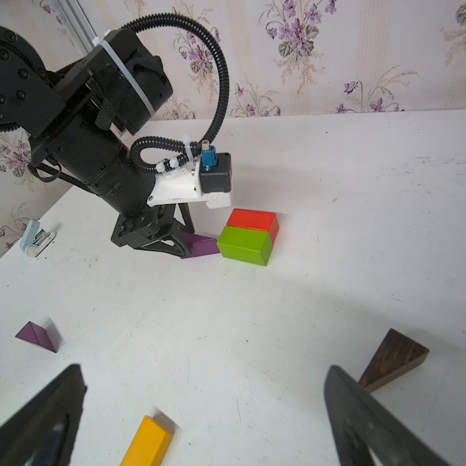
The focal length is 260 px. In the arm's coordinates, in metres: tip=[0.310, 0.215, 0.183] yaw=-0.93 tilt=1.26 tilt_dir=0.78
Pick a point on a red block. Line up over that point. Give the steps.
Red block: at (261, 220)
Where the gripper would land: (280, 450)
Offset right in the picture ≈ 0.024 m (measured in the arm's xy plane; from this camera angle, the point appears left of the landing spot)
Offset up in the picture ≈ 0.208 m
Picture right, in the arm's axes = (cos(yaw), sin(yaw)) = (cos(-0.93), sin(-0.93)) = (0.598, -0.802)
Picture up, in the arm's axes = (-sin(yaw), cos(yaw)) = (0.802, 0.598)
Move = offset right × picture right + offset up × picture up = 0.024 × (0.598, -0.802) + 0.208 × (0.802, 0.598) = (0.181, 0.105) m
Target = tip + move = (0.310, 0.215) + (0.181, 0.105) = (0.491, 0.320) m
Length of the move = √(0.181² + 0.105²) = 0.209 m
Lined up before the move (within 0.02 m)? 0.209 ≥ 0.02, so no
